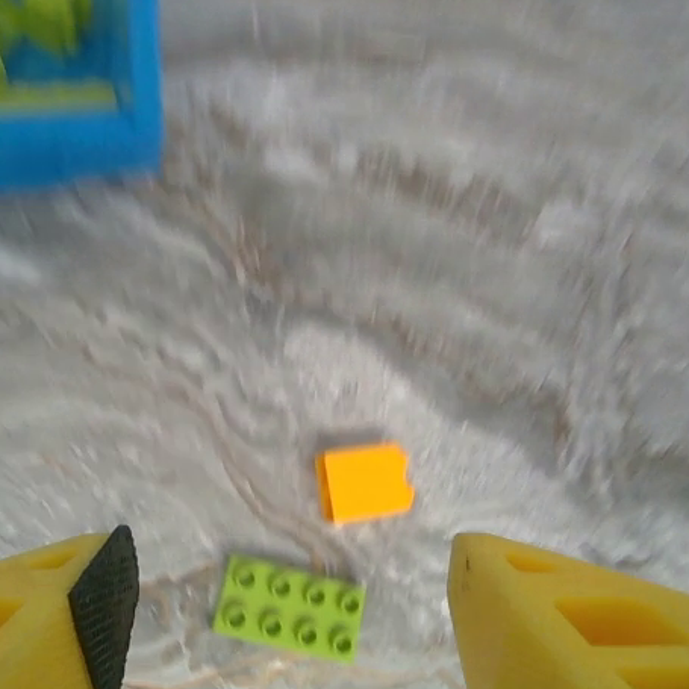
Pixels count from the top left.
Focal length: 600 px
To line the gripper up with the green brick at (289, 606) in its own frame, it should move 0.2 centimeters to the right and 14.0 centimeters down.
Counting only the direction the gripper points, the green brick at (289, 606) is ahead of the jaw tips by 11.2 centimeters.
